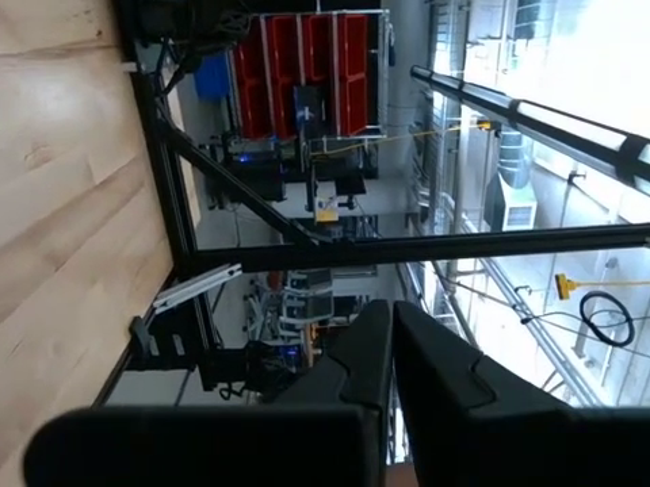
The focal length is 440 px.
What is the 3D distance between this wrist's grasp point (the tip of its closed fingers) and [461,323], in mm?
4575

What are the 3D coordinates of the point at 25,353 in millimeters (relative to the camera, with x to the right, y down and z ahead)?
(-250, 93, 379)

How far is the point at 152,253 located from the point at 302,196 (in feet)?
11.36

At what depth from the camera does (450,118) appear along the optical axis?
4.35 metres

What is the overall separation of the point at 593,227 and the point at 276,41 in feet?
11.65

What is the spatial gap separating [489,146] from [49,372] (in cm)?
406.8

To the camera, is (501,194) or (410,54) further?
(410,54)

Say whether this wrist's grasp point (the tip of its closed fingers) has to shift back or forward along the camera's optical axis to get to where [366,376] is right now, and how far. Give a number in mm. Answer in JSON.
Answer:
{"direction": "back", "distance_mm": 41}

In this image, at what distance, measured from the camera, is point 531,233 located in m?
0.72

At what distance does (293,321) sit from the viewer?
4.71 metres

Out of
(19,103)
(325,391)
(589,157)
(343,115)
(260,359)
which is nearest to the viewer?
(325,391)

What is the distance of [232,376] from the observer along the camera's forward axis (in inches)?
33.96

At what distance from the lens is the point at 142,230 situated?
624 mm

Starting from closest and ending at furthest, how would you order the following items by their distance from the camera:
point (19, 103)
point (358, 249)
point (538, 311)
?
point (19, 103)
point (358, 249)
point (538, 311)

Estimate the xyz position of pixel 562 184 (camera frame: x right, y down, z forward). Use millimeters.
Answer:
(1792, -443, 3184)

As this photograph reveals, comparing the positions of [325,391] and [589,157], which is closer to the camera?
[325,391]

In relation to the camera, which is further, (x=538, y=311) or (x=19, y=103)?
(x=538, y=311)

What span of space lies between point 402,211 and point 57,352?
4.48 m

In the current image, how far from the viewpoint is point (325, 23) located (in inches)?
147.29

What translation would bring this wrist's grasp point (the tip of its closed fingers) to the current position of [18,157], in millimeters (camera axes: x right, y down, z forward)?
(-273, -92, 273)

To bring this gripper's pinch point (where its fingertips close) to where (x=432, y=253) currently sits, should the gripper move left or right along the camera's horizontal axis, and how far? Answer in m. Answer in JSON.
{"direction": "right", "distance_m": 0.162}

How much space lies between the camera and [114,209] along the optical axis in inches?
21.48

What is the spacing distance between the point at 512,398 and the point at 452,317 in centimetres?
473.7

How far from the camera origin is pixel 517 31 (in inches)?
135.85

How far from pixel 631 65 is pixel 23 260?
313.8cm

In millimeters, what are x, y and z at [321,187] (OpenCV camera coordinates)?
(-23, -517, 4073)

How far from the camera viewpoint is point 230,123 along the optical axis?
4.03m
